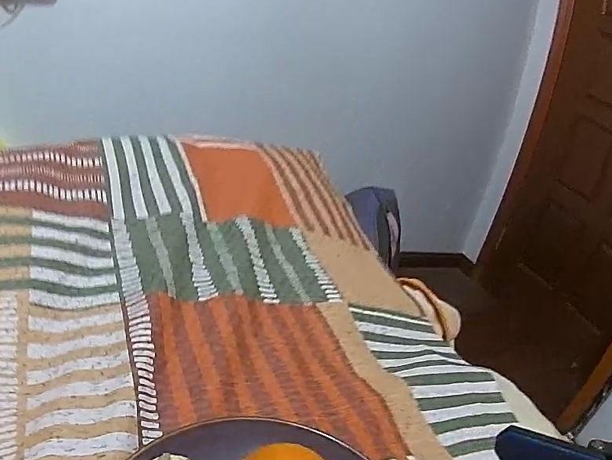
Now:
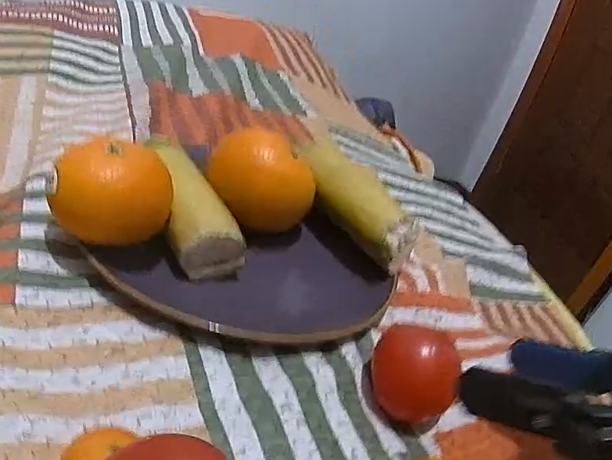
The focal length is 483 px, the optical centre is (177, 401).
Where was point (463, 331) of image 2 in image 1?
out of view
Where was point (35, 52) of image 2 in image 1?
[12, 251]
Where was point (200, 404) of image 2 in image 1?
out of view
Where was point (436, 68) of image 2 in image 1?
[434, 141]
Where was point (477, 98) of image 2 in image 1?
[475, 165]
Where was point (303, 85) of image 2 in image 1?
[318, 243]
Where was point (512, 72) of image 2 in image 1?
[508, 132]
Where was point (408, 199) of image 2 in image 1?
[444, 421]
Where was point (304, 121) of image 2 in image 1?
[325, 313]
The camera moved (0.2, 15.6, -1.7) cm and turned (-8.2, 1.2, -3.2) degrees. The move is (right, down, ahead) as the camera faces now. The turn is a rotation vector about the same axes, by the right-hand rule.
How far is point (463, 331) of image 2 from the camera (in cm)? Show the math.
In image 1: out of view, so can't triangulate
Depth by eye ≈ 26.7 cm
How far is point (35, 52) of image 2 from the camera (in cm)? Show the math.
In image 1: (12, 251)
Lens distortion: too large to triangulate
Depth by eye ≈ 36.5 cm
